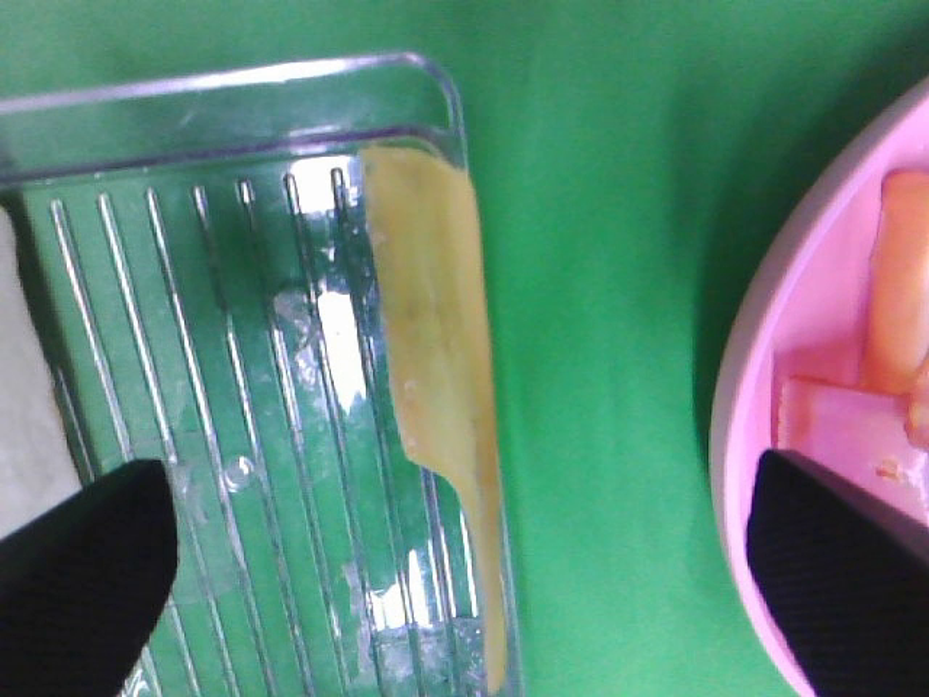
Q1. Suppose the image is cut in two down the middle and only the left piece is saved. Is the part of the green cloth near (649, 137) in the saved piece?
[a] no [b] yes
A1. a

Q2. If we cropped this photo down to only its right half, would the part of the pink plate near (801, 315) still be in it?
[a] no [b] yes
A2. b

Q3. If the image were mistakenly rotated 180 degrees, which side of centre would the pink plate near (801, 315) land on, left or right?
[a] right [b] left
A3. b

